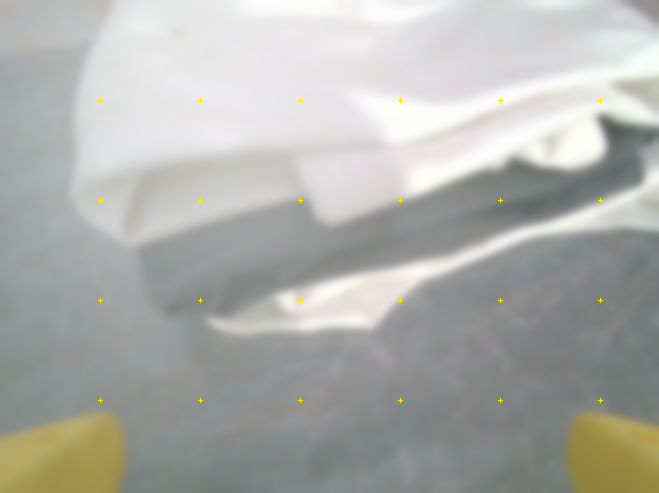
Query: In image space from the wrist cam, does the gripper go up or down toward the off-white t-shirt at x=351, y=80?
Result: up
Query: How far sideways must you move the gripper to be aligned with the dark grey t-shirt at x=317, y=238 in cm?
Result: left by 0.9
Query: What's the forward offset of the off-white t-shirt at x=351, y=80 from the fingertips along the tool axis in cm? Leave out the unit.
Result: 10.4
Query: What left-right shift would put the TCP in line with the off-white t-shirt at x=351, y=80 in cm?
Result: right by 0.2
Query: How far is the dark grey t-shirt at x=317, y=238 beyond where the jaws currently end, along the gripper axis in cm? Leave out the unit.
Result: 6.9
